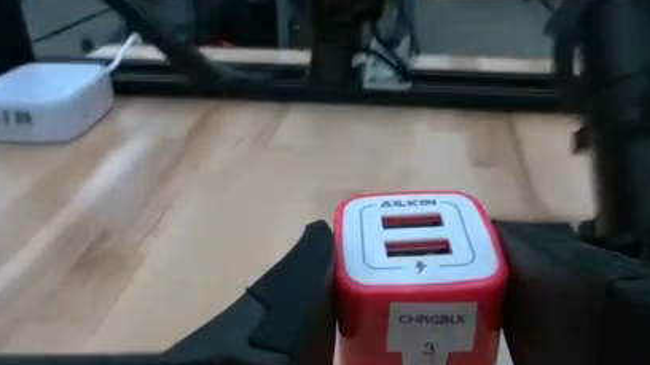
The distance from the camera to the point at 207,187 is 41.6 cm.
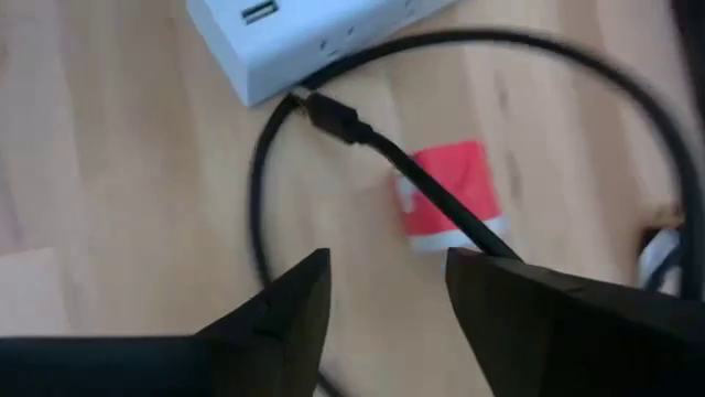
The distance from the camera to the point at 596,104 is 18.9 cm.
